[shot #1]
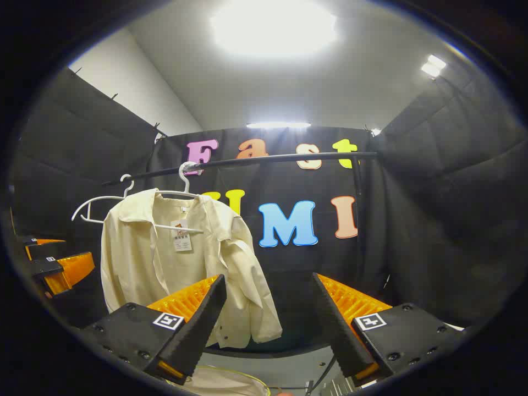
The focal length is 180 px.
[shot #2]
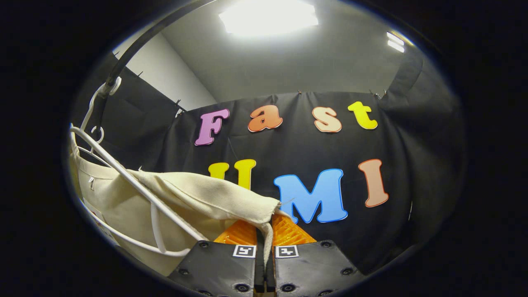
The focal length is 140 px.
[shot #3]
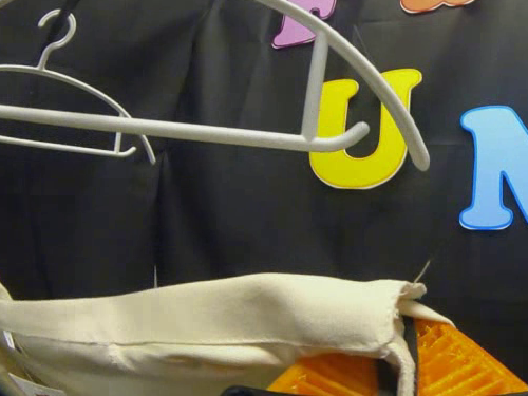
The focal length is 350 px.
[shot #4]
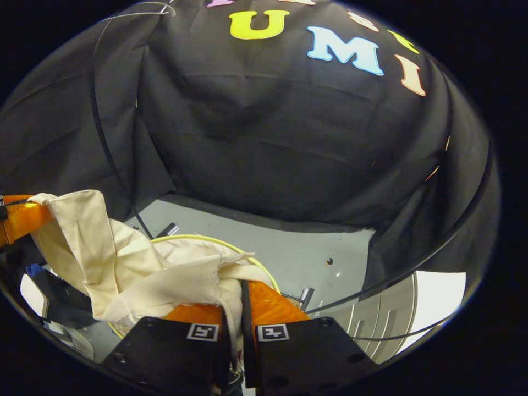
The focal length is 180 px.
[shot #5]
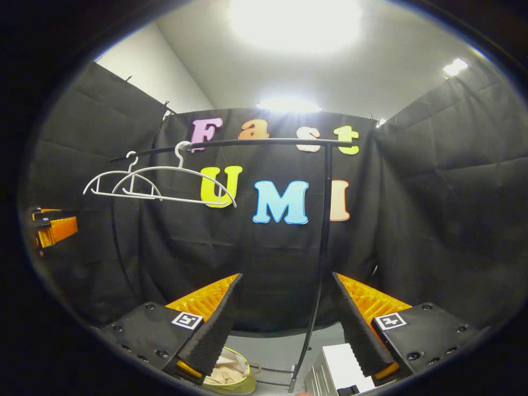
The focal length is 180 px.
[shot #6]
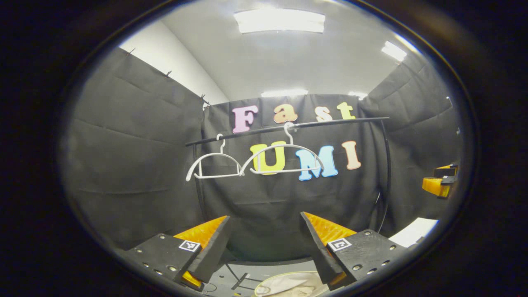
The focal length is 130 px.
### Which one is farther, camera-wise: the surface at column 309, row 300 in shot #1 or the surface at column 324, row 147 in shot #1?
The surface at column 324, row 147 in shot #1 is further.

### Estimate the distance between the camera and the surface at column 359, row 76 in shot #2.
Maybe 1669mm.

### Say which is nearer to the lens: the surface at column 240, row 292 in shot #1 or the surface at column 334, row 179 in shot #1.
Pretty sure it's the surface at column 240, row 292 in shot #1.

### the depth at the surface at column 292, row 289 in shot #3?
I'd estimate 136mm.

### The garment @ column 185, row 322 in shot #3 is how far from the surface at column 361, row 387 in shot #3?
Roughly 94mm in a straight line.

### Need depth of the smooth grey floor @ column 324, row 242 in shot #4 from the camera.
Somewhere near 978mm.

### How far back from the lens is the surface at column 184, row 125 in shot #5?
Its depth is about 1288mm.

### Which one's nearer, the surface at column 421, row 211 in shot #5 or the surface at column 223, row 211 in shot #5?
The surface at column 421, row 211 in shot #5, it seems.

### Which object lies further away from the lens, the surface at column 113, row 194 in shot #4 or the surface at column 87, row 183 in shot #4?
the surface at column 113, row 194 in shot #4

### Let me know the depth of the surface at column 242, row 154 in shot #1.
1210mm, roughly.

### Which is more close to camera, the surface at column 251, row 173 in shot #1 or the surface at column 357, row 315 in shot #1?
The surface at column 357, row 315 in shot #1 is nearer.

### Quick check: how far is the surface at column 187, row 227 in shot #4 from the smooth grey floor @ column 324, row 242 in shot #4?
Somewhere around 807mm.

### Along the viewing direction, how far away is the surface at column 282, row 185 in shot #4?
Approximately 864mm.

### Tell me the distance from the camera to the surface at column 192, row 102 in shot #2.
Maybe 2112mm.

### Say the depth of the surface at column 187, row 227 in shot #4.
The depth is 924mm.

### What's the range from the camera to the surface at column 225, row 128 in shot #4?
I'd estimate 707mm.

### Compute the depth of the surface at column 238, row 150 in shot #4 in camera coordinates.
Maybe 769mm.

